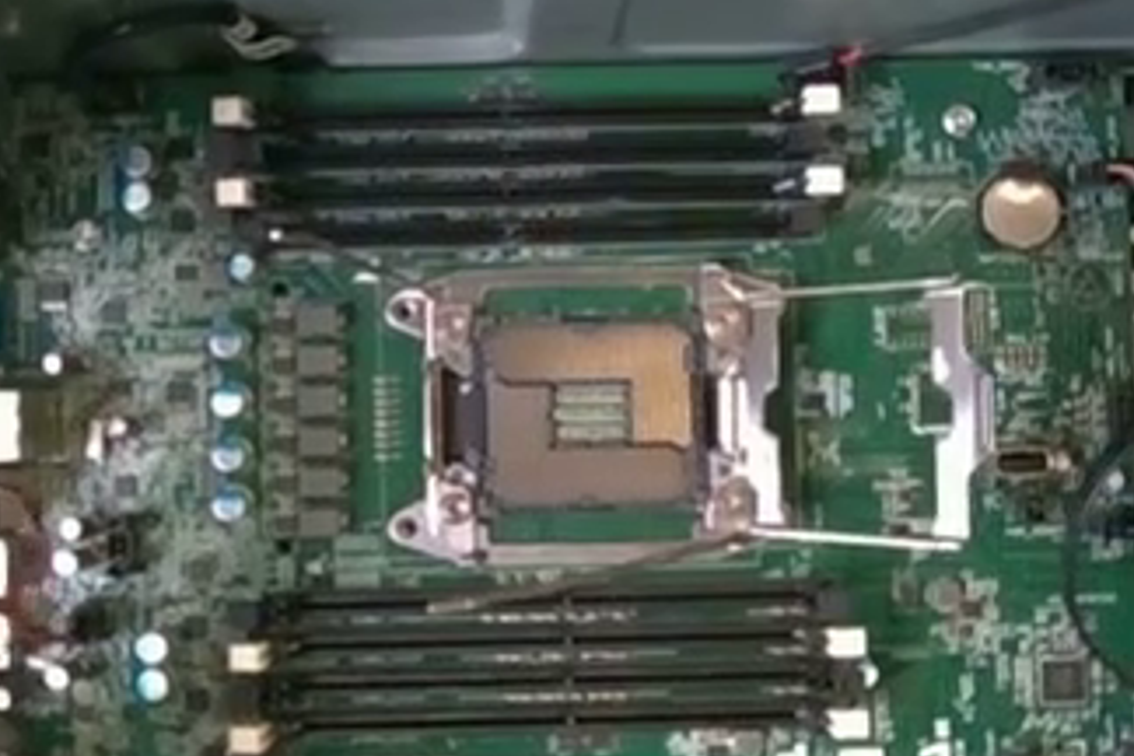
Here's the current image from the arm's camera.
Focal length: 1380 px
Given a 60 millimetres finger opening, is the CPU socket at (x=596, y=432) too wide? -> yes
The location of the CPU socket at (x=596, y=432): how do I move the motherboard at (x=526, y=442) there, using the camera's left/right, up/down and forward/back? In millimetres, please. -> 18 millimetres right / 3 millimetres up / 1 millimetre forward
